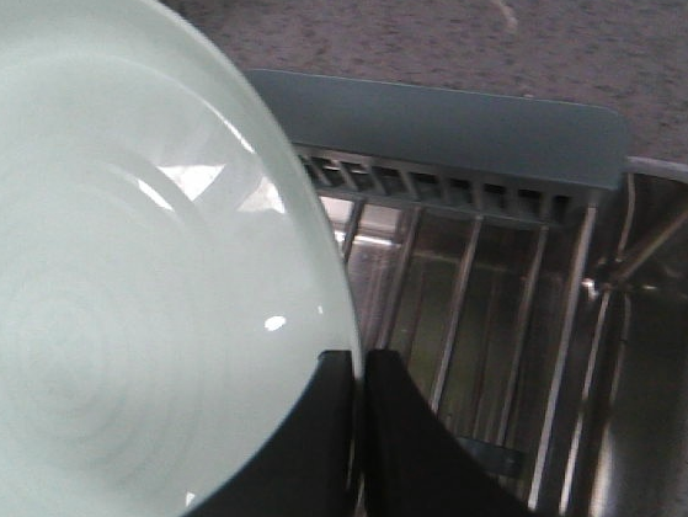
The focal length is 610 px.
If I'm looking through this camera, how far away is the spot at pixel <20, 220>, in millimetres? Maybe 164 millimetres.
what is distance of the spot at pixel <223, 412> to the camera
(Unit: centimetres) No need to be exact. About 14 centimetres.
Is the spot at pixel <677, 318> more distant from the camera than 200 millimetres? yes
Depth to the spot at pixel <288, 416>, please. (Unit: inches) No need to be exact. Around 4 inches.
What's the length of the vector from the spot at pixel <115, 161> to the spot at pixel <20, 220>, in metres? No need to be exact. It comes to 0.03 metres.
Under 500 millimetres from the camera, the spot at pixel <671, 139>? yes
